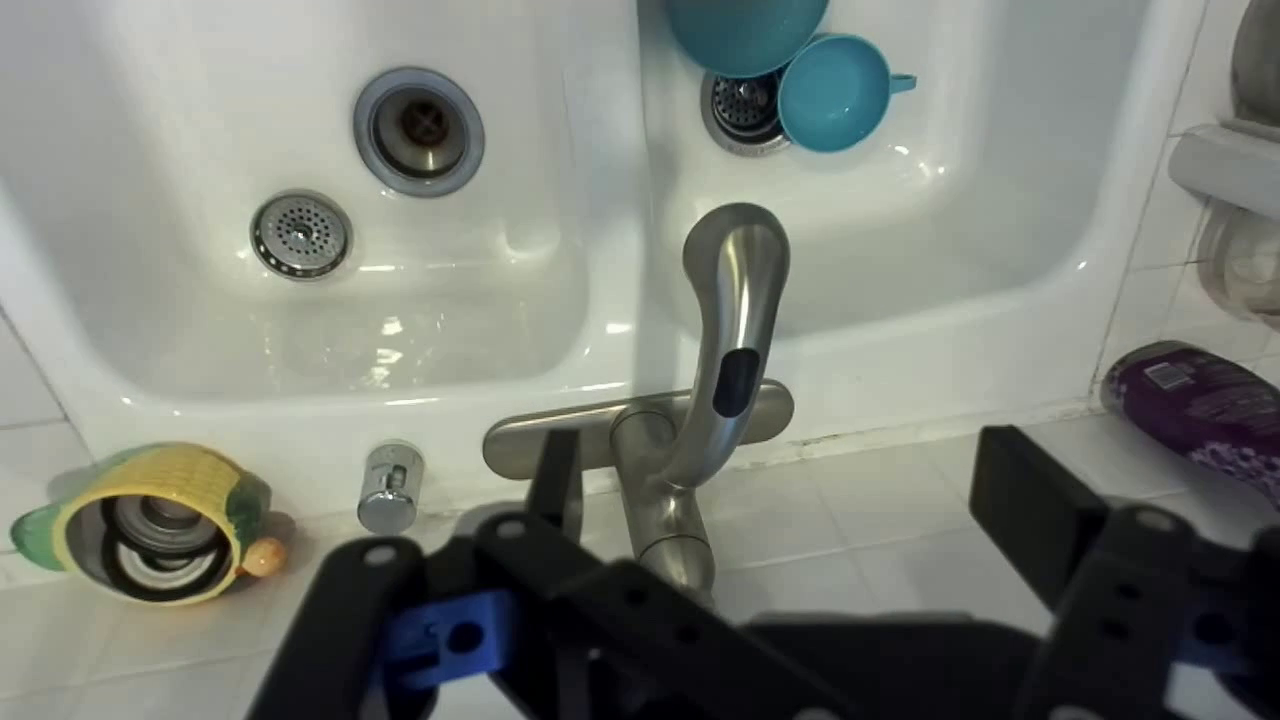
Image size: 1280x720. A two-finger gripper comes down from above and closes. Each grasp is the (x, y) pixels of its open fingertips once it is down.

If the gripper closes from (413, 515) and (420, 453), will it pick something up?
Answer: Yes

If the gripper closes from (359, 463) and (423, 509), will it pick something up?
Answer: Yes

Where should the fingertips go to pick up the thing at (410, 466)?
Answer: [[342, 485], [440, 478]]

